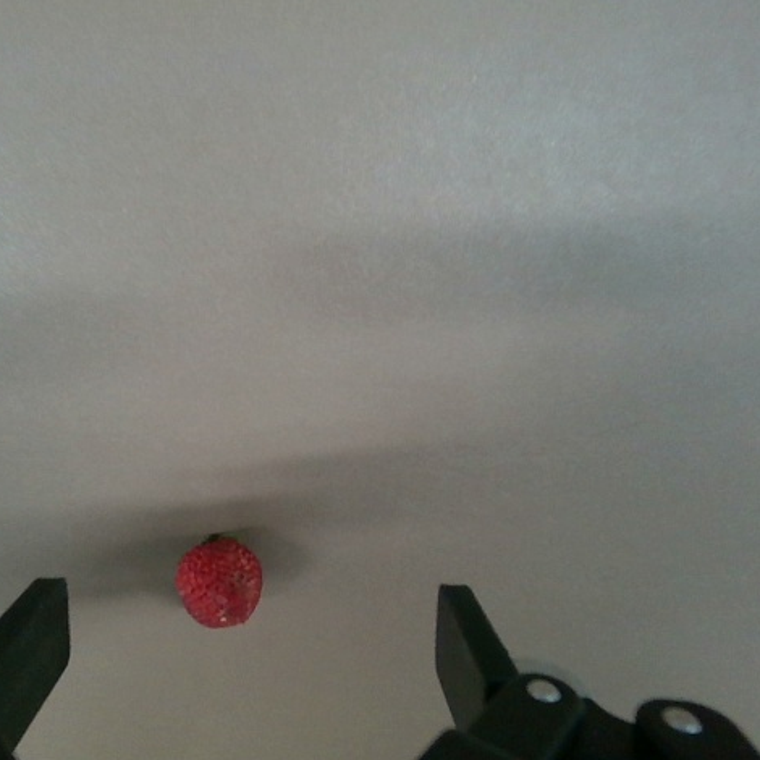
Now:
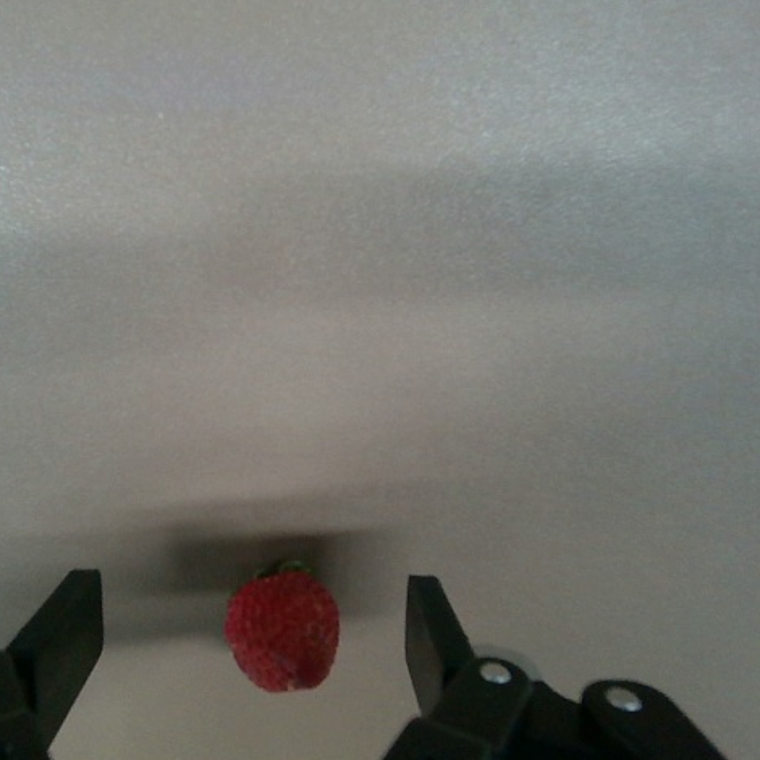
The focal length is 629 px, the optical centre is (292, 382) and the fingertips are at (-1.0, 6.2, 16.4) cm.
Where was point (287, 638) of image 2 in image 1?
[219, 583]
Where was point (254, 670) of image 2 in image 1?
[197, 608]
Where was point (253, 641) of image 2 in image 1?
[195, 587]
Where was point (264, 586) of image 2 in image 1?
[205, 548]
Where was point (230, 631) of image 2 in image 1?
[179, 581]
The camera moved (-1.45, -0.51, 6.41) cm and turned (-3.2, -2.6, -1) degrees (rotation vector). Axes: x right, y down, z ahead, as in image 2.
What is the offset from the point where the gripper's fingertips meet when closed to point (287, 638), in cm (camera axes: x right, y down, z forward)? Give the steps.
Match in image 1: (219, 583)
Lens distortion: small
With the camera's turn undone = (219, 583) rotated by (3.2, 2.6, 1) degrees = (246, 543)
Disparity in y = 543 − 638 = -95 px
Pixels from centre = 543 − 382 = 161 px
Depth = (focal length × move down − pixels from centre × move ahead) / disparity = (629 × (-0.51) − 161 × 6.41) / (-95) = (-320.79 − 1032.01) / (-95) = -1352.8 / (-95) = 14.2 cm
Right of the camera = (x − centre x) × depth / focal length = (287 − 292) × 14.2 / 629 = -0.1 cm
Down from the camera = (y − centre y) × depth / focal length = (638 − 382) × 14.2 / 629 = 5.8 cm
From the fingertips = (right, down, depth) − fingertips = (-0.1, 5.8, 14.2) − (-1.0, 6.2, 16.4) = (0.9, -0.4, -2.2) cm
If I closed now, would that point be between the fingertips? yes
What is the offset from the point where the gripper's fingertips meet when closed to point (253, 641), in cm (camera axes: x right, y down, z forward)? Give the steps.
Match in image 1: (195, 587)
Lens distortion: small
With the camera's turn undone = (195, 587) rotated by (3.2, 2.6, 1) degrees = (222, 546)
Disparity in y = 546 − 641 = -95 px
Pixels from centre = 546 − 382 = 164 px
Depth = (focal length × move down − pixels from centre × move ahead) / disparity = (629 × (-0.51) − 164 × 6.41) / (-95) = (-320.79 − 1051.24) / (-95) = -1372.03 / (-95) = 14.4 cm
Right of the camera = (x − centre x) × depth / focal length = (253 − 292) × 14.4 / 629 = -0.9 cm
Down from the camera = (y − centre y) × depth / focal length = (641 − 382) × 14.4 / 629 = 5.9 cm
From the fingertips = (right, down, depth) − fingertips = (-0.9, 5.9, 14.4) − (-1.0, 6.2, 16.4) = (0.1, -0.3, -2.0) cm
If I closed now, would that point be between the fingertips? yes
